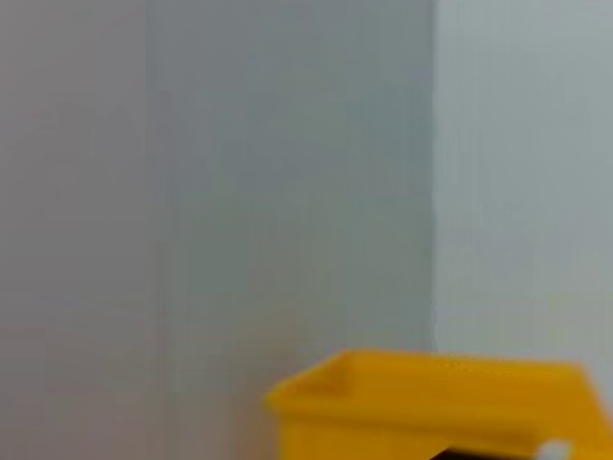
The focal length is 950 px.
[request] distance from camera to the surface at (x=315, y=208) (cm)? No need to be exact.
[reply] 75 centimeters.
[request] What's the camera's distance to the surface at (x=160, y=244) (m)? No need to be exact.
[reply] 0.60 meters.
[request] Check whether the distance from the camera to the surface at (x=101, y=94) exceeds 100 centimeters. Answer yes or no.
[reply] No.
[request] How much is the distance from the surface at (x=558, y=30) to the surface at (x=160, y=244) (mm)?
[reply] 465 millimeters.
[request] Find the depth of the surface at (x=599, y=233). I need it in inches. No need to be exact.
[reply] 35 inches.
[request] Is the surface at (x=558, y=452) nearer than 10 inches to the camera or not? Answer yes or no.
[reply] No.
